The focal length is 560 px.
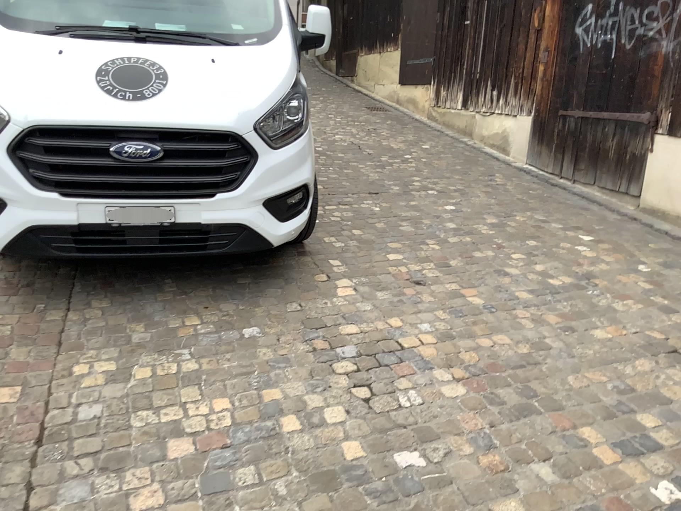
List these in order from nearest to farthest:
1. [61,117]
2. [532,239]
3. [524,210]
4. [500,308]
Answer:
[61,117]
[500,308]
[532,239]
[524,210]

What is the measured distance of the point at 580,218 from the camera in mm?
4762

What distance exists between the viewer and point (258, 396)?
2.23 m

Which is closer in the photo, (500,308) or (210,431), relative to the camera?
(210,431)

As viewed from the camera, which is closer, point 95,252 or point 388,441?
point 388,441

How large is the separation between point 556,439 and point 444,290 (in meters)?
1.28

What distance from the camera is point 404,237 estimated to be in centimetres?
402

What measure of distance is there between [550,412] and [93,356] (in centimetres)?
191

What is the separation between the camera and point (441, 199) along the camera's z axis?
4.96 meters

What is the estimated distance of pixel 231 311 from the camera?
9.45ft

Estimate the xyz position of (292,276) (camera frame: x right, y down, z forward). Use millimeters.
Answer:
(-246, 122, 3293)

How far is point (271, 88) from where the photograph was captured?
2.88 meters

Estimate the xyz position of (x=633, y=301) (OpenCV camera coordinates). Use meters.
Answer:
(1.68, 0.25, 3.19)

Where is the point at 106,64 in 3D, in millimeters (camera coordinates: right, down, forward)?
(-1093, -918, 2703)

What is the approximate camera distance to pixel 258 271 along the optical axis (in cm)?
334

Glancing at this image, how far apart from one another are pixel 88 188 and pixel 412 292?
1.76 meters

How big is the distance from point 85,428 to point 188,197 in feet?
3.85

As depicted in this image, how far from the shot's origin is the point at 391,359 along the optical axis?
252cm

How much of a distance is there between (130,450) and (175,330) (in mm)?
817

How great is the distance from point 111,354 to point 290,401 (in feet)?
2.80

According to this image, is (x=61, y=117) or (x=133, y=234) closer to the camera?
(x=61, y=117)

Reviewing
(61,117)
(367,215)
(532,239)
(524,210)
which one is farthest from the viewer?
(524,210)

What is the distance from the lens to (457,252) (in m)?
3.79
